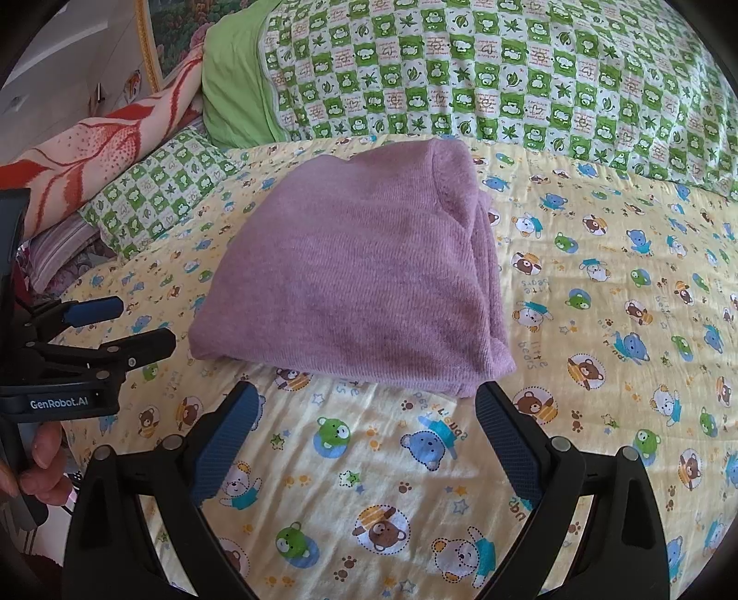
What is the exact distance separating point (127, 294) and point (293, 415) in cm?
38.6

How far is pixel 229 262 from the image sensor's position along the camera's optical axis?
210 millimetres

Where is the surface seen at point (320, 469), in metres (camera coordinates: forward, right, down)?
(0.150, -0.028, 0.099)

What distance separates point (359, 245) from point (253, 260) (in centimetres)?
8.1

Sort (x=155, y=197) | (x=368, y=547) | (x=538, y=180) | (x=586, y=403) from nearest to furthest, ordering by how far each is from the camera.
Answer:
(x=368, y=547), (x=586, y=403), (x=538, y=180), (x=155, y=197)

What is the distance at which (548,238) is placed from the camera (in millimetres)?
252

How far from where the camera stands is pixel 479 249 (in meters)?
0.19

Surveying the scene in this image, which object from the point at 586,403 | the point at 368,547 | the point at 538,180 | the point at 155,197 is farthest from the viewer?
the point at 155,197

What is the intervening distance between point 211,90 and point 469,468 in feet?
2.73

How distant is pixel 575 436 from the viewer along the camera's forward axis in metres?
0.12

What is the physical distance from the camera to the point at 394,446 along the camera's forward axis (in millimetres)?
157

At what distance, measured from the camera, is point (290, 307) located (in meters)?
0.17

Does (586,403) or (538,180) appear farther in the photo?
(538,180)

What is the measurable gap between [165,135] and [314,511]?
2.420 feet

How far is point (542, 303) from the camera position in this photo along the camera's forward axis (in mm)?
212

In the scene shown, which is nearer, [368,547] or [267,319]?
[368,547]

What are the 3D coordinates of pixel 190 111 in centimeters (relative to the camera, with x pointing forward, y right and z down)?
(51.3, -46.4, -50.8)

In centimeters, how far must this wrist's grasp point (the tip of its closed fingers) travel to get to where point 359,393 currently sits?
6.2

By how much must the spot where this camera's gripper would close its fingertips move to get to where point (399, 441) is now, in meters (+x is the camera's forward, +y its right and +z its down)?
(0.030, 0.019, 0.047)

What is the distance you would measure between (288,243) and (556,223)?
278mm

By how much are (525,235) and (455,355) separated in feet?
0.67

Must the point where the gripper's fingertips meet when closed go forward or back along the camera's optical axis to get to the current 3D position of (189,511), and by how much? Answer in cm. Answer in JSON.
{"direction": "back", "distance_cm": 8.8}

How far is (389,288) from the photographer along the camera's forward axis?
6.14 inches

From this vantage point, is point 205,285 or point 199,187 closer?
point 205,285

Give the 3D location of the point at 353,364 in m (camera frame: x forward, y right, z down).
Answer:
(0.159, -0.007, 0.034)

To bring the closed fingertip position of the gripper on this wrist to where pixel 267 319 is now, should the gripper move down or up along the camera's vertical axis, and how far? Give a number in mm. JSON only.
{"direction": "up", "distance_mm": 27}

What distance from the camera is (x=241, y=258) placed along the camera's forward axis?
204mm
